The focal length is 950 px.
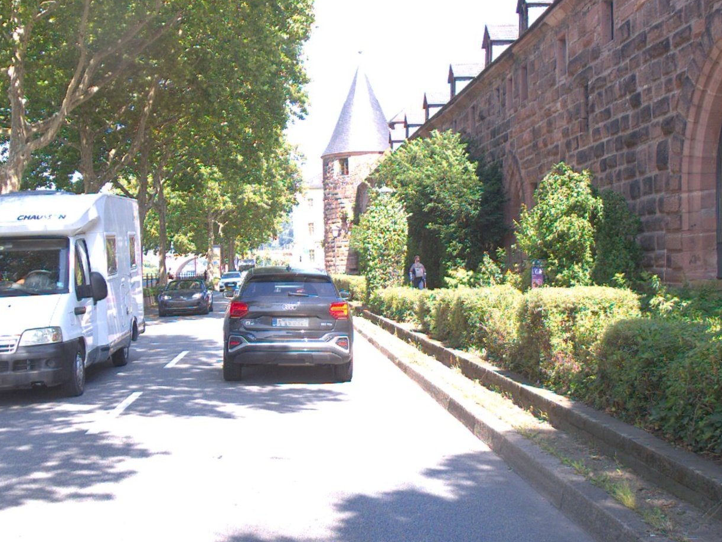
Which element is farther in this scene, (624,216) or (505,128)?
(505,128)

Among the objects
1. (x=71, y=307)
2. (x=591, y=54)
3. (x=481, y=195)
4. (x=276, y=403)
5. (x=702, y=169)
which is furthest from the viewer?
(x=481, y=195)

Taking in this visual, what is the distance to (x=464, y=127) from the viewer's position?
43.6 meters

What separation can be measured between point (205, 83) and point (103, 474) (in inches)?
1512

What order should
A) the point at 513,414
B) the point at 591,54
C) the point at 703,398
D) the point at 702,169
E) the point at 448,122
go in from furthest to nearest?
the point at 448,122 > the point at 591,54 > the point at 702,169 > the point at 513,414 > the point at 703,398

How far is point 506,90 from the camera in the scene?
36.5 m

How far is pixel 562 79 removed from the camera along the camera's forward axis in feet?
97.6

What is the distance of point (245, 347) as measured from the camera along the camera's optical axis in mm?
12193

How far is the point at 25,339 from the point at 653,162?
16281mm

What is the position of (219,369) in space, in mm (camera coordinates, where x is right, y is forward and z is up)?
(-2167, 14547, -1443)

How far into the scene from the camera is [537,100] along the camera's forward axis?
106 feet

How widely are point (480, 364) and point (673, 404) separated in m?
5.45

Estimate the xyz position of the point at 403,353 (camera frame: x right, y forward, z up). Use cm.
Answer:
(68, 1542, -126)

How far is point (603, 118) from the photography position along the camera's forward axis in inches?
1030

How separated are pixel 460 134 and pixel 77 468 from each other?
3855cm

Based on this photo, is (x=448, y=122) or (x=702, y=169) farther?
(x=448, y=122)

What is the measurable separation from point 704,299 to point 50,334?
1409 cm

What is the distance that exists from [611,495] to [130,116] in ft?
138

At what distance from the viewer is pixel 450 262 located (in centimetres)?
3677

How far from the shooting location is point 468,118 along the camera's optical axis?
4303cm

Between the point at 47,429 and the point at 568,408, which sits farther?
the point at 47,429

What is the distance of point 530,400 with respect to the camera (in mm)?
9342

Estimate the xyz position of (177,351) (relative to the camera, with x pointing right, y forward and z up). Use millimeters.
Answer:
(-3417, 17648, -1434)
